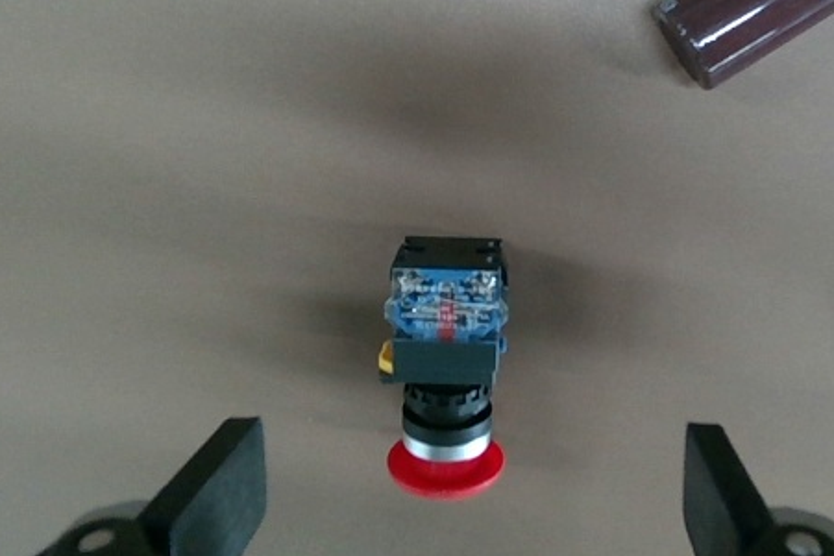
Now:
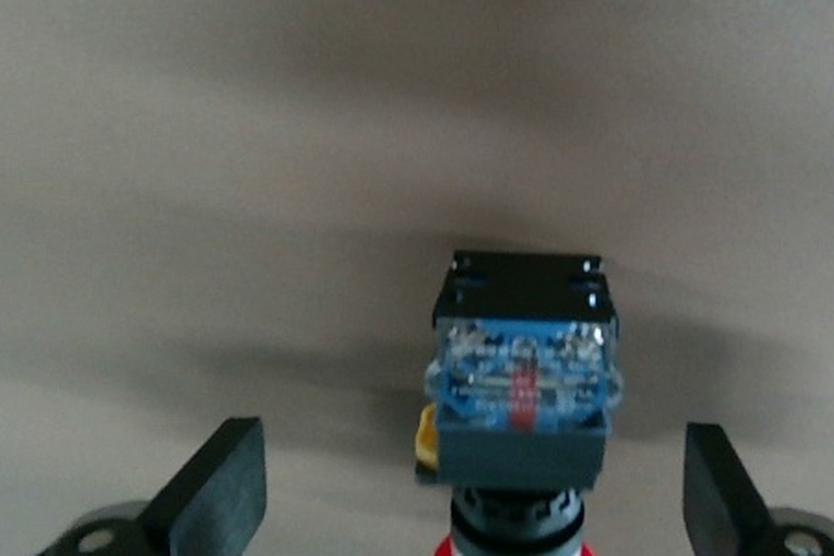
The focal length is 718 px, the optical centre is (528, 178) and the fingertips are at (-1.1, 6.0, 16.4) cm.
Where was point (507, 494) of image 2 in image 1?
[437, 387]
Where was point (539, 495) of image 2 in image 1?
[458, 389]
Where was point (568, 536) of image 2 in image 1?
[479, 420]
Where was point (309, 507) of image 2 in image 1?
[301, 421]
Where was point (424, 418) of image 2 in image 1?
[385, 342]
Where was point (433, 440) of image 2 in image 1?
[390, 354]
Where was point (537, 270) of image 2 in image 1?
[457, 242]
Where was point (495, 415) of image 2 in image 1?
[429, 332]
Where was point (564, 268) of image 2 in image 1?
[476, 244]
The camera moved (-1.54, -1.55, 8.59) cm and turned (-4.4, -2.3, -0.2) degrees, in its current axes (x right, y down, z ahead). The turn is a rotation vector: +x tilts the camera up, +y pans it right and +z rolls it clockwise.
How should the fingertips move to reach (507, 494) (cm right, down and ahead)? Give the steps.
Match in image 1: (437, 387)
Lens distortion: small
Without the rotation = (437, 387) rotated by (4.4, 2.3, 0.2) degrees = (467, 327)
Parallax in y = 327 − 494 = -167 px
Pixels from centre = 327 − 178 = 149 px
Depth = (focal length × move down − pixels from centre × move ahead) ÷ parallax = (718 × (-1.55) − 149 × 8.59) ÷ (-167) = (-1112.9 − 1279.91) ÷ (-167) = -2392.81 ÷ (-167) = 14.3 cm
Right of the camera = (x − centre x) × depth ÷ focal length = (507 − 528) × 14.3 ÷ 718 = -0.4 cm
Down from the camera = (y − centre y) × depth ÷ focal length = (494 − 178) × 14.3 ÷ 718 = 6.3 cm
Offset = (right, down, depth) − fingertips = (-0.4, 6.3, 14.3) − (-1.1, 6.0, 16.4) = (0.7, 0.3, -2.1) cm
Between the fingers? yes
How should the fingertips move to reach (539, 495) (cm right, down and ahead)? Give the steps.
Match in image 1: (458, 389)
Lens distortion: small
Without the rotation = (458, 389) rotated by (4.4, 2.3, 0.2) degrees = (487, 330)
Parallax in y = 330 − 495 = -165 px
Pixels from centre = 330 − 178 = 152 px
Depth = (focal length × move down − pixels from centre × move ahead) ÷ parallax = (718 × (-1.55) − 152 × 8.59) ÷ (-165) = (-1112.9 − 1305.68) ÷ (-165) = -2418.58 ÷ (-165) = 14.7 cm
Right of the camera = (x − centre x) × depth ÷ focal length = (539 − 528) × 14.7 ÷ 718 = 0.2 cm
Down from the camera = (y − centre y) × depth ÷ focal length = (495 − 178) × 14.7 ÷ 718 = 6.5 cm
Offset = (right, down, depth) − fingertips = (0.2, 6.5, 14.7) − (-1.1, 6.0, 16.4) = (1.3, 0.5, -1.7) cm
Between the fingers? yes
